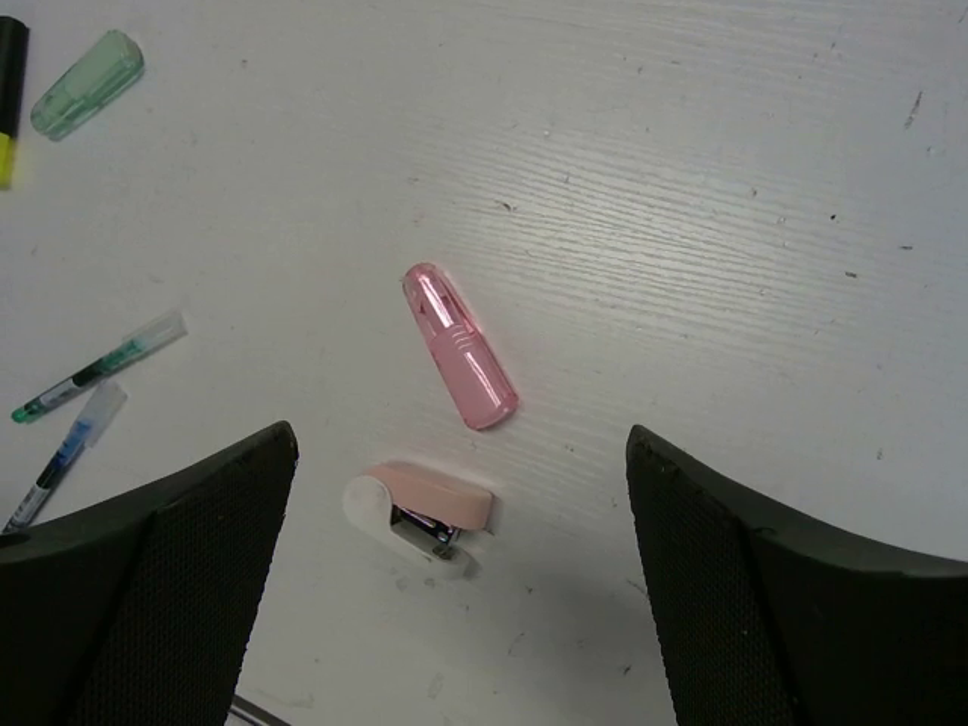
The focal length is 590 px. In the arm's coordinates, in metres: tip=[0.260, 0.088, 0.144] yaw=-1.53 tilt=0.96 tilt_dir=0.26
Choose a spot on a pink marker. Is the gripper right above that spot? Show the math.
Pink marker: pixel (459, 366)
Going straight down, the gripper lands at: (557, 418)
Error right in the picture ≈ -0.044 m
Error up in the picture ≈ 0.024 m
Picture right, in the arm's axes = (cos(yaw), sin(yaw)) = (cos(-1.53), sin(-1.53)) = (0.041, -0.999)
Picture up, in the arm's axes = (-sin(yaw), cos(yaw)) = (0.999, 0.041)
Move = error right × picture right + error up × picture up = -0.044 × (0.041, -0.999) + 0.024 × (0.999, 0.041) = (0.022, 0.045) m
Goal = tip + move = (0.260, 0.088) + (0.022, 0.045) = (0.282, 0.133) m
Distance to move = √(0.022² + 0.045²) = 0.050 m
Lined up (within 0.02 m)? 0.050 ≥ 0.02, so no
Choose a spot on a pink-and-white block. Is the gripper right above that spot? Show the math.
Pink-and-white block: pixel (419, 516)
Going straight down, the gripper lands at: (557, 418)
Error right in the picture ≈ -0.060 m
Error up in the picture ≈ -0.045 m
Picture right, in the arm's axes = (cos(yaw), sin(yaw)) = (cos(-1.53), sin(-1.53)) = (0.041, -0.999)
Picture up, in the arm's axes = (-sin(yaw), cos(yaw)) = (0.999, 0.041)
Move = error right × picture right + error up × picture up = -0.060 × (0.041, -0.999) + (-0.045) × (0.999, 0.041) = (-0.047, 0.058) m
Goal = tip + move = (0.260, 0.088) + (-0.047, 0.058) = (0.213, 0.146) m
Distance to move = √((-0.047)² + 0.058²) = 0.075 m
Lined up (within 0.02 m)? 0.075 ≥ 0.02, so no
